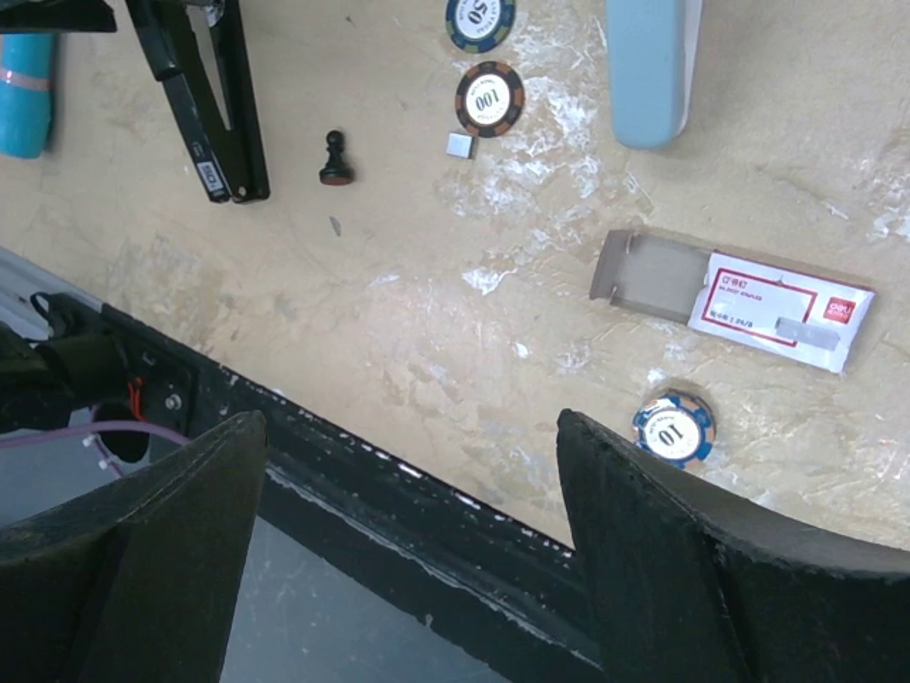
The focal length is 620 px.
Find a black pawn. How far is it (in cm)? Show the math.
Location: (336, 174)
Opposite edges: (336, 131), (336, 185)
Size in the image = 185 - 131 = 54 px
Actual size ≈ 3.5 cm
Depth = focal length · actual size / size in the image = 620 · 3.5 / 54 = 40.2 cm
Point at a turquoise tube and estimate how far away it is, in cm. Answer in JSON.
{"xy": [22, 107], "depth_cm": 50.9}
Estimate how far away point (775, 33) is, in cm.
27.1
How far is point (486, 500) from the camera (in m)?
0.404
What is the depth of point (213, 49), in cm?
42.1
